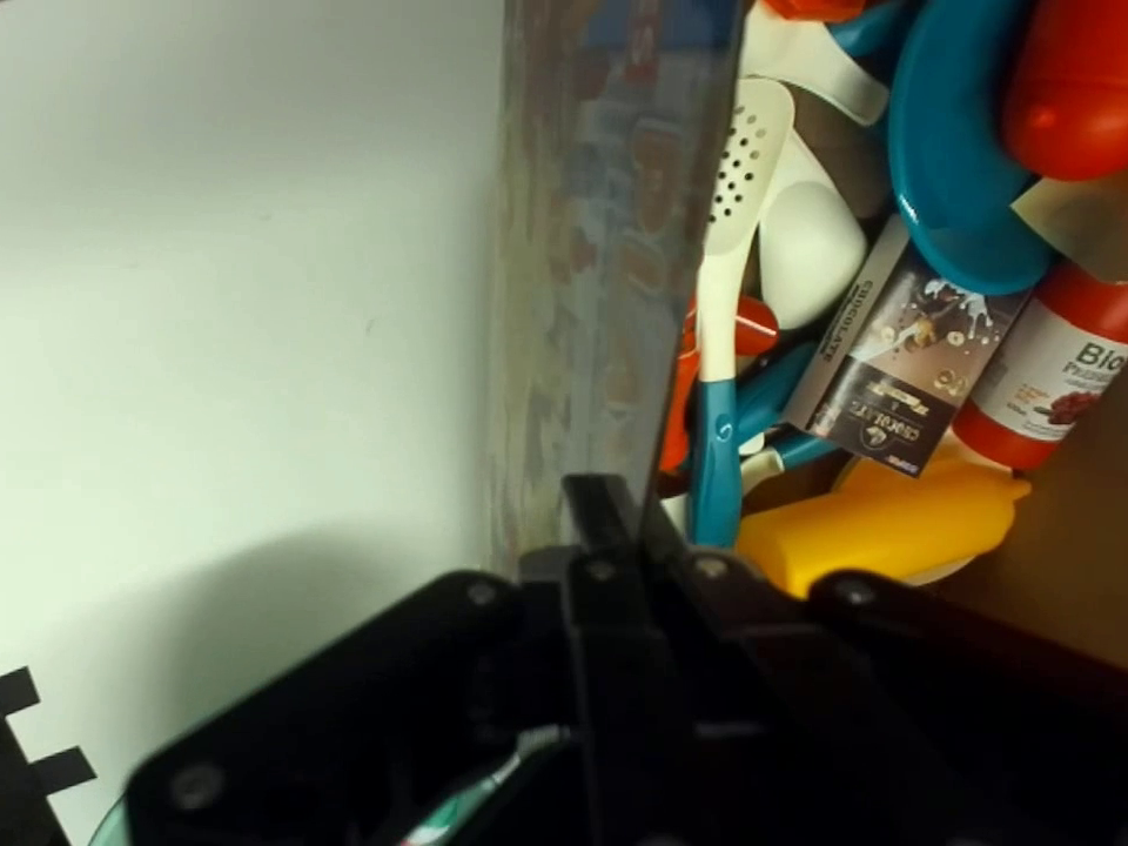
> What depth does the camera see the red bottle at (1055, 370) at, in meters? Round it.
Its depth is about 0.26 meters.
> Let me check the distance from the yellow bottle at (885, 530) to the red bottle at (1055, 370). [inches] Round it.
roughly 3 inches
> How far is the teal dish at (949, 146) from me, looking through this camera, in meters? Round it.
0.25 meters or so.
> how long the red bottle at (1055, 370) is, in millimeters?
I'd say 65 millimeters.
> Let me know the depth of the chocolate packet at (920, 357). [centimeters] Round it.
Around 27 centimeters.
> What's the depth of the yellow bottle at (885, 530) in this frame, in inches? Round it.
That's 11 inches.
